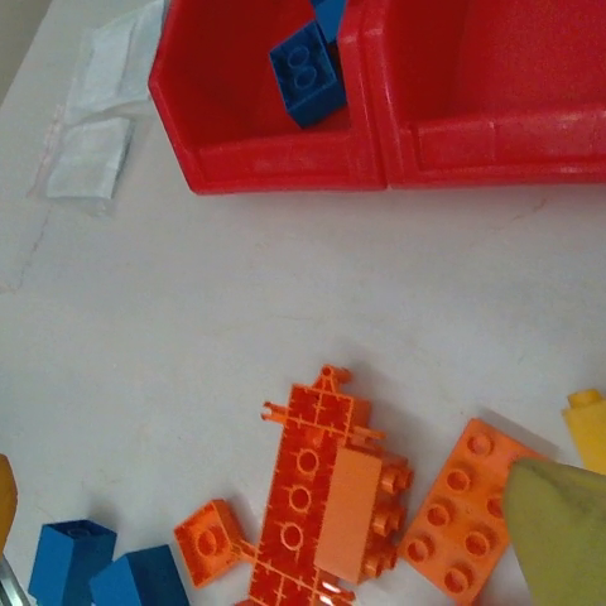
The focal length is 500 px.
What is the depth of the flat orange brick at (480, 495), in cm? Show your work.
True size ~ 6.4 cm
Endpoints: (432, 582), (513, 438)
Size in pixels = sqrt((513 - 432)**2 + (582 - 438)**2) = 165 px
Depth = focal length * true size / size in pixels = 500 * 6.4 / 165 = 19.4 cm
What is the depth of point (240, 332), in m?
0.282
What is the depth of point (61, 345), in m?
0.376
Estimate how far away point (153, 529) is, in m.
0.284
